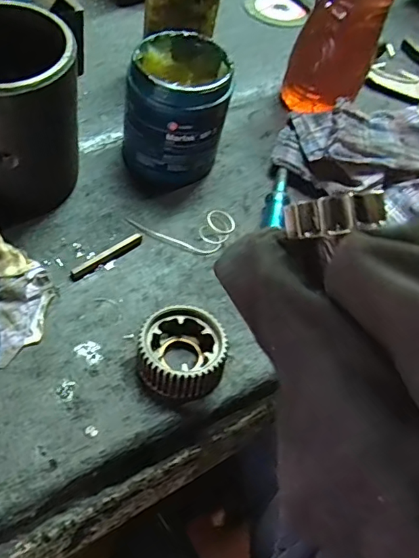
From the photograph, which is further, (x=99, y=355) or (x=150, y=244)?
(x=150, y=244)

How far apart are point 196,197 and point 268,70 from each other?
0.752ft

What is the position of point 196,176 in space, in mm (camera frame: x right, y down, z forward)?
(-14, -97, 474)

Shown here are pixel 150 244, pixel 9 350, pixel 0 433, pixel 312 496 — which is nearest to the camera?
pixel 312 496

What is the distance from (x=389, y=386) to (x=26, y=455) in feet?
0.74

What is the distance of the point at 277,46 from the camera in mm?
639

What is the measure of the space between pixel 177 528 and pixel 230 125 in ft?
1.61

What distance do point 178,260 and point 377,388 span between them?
9.58 inches

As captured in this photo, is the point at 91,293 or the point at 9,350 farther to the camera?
the point at 91,293

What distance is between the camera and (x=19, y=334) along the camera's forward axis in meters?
0.36

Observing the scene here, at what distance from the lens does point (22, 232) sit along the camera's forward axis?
16.20 inches

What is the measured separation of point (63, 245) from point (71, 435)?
6.57 inches

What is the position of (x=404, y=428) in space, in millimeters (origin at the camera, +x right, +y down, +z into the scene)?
(75, 59, 209)

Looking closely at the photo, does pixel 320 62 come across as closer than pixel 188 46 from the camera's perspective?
No

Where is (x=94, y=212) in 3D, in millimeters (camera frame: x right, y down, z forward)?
(-105, -61, 440)

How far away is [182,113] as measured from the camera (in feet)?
1.34

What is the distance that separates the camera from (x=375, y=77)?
2.050ft

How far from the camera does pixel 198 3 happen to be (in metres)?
0.47

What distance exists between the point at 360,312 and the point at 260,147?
0.35 m

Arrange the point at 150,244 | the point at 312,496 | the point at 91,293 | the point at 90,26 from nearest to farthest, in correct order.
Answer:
the point at 312,496 < the point at 91,293 < the point at 150,244 < the point at 90,26

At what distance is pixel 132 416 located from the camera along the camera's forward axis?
33.7cm

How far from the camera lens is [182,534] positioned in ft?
2.05

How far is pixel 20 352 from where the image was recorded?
35.1cm
